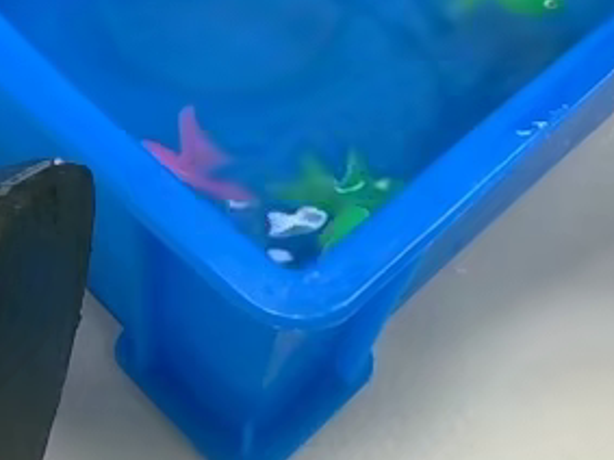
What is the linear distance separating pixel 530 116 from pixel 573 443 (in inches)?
3.56

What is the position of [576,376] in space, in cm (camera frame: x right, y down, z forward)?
(6.9, 3.7, 21.7)

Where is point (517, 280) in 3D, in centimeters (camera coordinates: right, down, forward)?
(5.6, 1.3, 22.6)

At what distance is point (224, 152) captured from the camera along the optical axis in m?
0.223

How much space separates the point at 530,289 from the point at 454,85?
0.064 meters

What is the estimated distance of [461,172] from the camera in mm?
151

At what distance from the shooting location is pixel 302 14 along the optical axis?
24.8cm

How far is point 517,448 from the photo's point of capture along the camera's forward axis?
0.673 ft

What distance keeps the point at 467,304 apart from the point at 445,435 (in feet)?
0.115

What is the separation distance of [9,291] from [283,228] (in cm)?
14.8

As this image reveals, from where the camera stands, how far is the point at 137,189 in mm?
136

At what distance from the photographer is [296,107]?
0.233 meters

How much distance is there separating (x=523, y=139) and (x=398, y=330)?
72 millimetres

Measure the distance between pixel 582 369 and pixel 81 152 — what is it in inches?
5.59

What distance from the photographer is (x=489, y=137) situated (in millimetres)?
157

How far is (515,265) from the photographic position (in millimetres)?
227

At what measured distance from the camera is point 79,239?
9.6cm

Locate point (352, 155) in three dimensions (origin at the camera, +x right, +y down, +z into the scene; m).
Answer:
(0.012, -0.020, 0.230)
